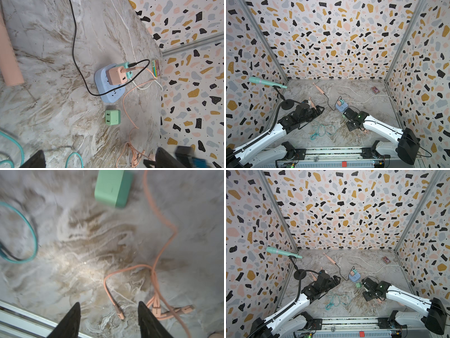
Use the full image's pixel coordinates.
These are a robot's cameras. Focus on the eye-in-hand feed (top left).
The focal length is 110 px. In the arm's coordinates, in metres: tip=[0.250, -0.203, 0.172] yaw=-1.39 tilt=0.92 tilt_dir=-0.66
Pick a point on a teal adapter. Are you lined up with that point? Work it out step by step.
Teal adapter: at (126, 65)
Spot straight below the gripper: (39, 127)
Offset right in the picture ≈ 0.178 m
Offset up in the picture ≈ 0.135 m
Picture right, in the arm's axes = (cos(yaw), sin(yaw)) = (cos(-1.39), sin(-1.39)) = (0.180, -0.984)
Picture up, in the arm's axes = (-sin(yaw), cos(yaw)) = (0.984, 0.180)
Move = offset right * picture right + offset up * picture up = 0.178 * (0.180, -0.984) + 0.135 * (0.984, 0.180) = (0.165, -0.151) m
Target = tip + move = (0.250, -0.203) + (0.165, -0.151) = (0.415, -0.354) m
Distance to move = sqrt(0.165^2 + (-0.151)^2) = 0.224 m
Lined up (within 0.02 m)? 0.224 >= 0.02, so no
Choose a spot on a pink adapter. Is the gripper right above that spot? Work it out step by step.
Pink adapter: at (114, 76)
Spot straight below the gripper: (39, 127)
Offset right in the picture ≈ 0.154 m
Offset up in the picture ≈ 0.106 m
Picture right, in the arm's axes = (cos(yaw), sin(yaw)) = (cos(-1.39), sin(-1.39)) = (0.180, -0.984)
Picture up, in the arm's axes = (-sin(yaw), cos(yaw)) = (0.984, 0.180)
Move = offset right * picture right + offset up * picture up = 0.154 * (0.180, -0.984) + 0.106 * (0.984, 0.180) = (0.132, -0.132) m
Target = tip + move = (0.250, -0.203) + (0.132, -0.132) = (0.382, -0.335) m
Distance to move = sqrt(0.132^2 + (-0.132)^2) = 0.187 m
Lined up (within 0.02 m)? 0.187 >= 0.02, so no
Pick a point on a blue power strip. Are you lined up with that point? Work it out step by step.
Blue power strip: at (111, 96)
Spot straight below the gripper: (39, 127)
Offset right in the picture ≈ 0.174 m
Offset up in the picture ≈ 0.062 m
Picture right, in the arm's axes = (cos(yaw), sin(yaw)) = (cos(-1.39), sin(-1.39)) = (0.180, -0.984)
Picture up, in the arm's axes = (-sin(yaw), cos(yaw)) = (0.984, 0.180)
Move = offset right * picture right + offset up * picture up = 0.174 * (0.180, -0.984) + 0.062 * (0.984, 0.180) = (0.092, -0.160) m
Target = tip + move = (0.250, -0.203) + (0.092, -0.160) = (0.342, -0.363) m
Distance to move = sqrt(0.092^2 + (-0.160)^2) = 0.185 m
Lined up (within 0.02 m)? 0.185 >= 0.02, so no
